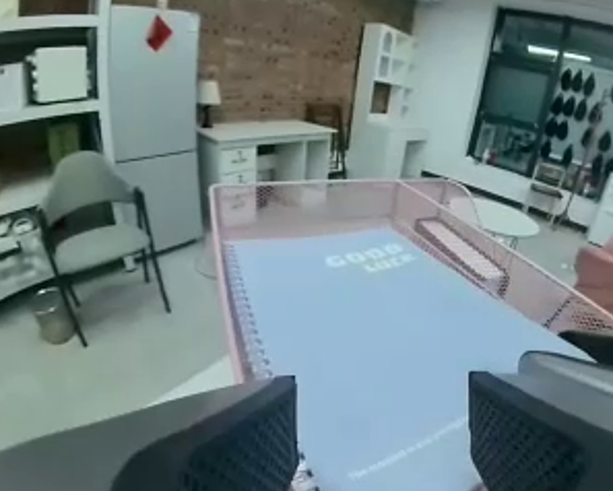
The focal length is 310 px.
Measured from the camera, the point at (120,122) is 65.0 inches away.
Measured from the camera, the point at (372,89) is 130.1 inches away.
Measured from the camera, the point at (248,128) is 101.1 inches away.
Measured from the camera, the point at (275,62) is 106.8 inches away.
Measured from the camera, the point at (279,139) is 96.9 inches away.
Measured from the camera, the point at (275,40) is 102.3 inches away.
